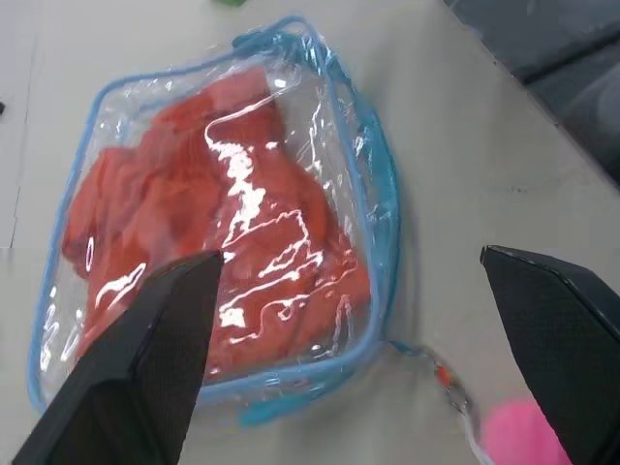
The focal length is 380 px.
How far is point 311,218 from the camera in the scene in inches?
7.98

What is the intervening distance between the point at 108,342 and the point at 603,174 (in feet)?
0.793

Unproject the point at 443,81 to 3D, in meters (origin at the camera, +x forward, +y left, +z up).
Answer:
(0.259, -0.092, 0.104)

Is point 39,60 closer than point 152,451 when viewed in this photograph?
No

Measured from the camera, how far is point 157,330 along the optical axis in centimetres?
6.4

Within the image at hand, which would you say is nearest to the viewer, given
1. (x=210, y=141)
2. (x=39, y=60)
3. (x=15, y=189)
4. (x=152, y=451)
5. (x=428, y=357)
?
(x=152, y=451)

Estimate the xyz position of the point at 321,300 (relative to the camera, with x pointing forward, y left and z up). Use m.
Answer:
(0.185, -0.006, -0.032)

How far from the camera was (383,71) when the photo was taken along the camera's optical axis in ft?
0.904

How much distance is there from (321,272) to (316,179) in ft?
0.219

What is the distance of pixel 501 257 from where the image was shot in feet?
0.307

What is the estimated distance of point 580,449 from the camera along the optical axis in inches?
2.61

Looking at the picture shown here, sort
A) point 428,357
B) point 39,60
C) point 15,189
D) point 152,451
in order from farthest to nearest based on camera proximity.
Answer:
point 39,60 → point 15,189 → point 428,357 → point 152,451

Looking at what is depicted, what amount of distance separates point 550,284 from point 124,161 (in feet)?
0.805

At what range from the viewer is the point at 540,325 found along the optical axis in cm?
7.8

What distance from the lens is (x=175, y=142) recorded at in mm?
244

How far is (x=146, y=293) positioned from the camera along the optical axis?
7.4 centimetres

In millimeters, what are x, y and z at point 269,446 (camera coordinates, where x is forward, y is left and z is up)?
(183, 19, -102)

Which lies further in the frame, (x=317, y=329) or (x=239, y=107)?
(x=239, y=107)

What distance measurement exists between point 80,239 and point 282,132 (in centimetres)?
14.3

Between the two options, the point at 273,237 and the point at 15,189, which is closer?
the point at 273,237

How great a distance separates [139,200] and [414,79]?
0.653 ft

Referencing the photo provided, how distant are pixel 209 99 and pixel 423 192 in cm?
15.2

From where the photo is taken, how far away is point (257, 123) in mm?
248
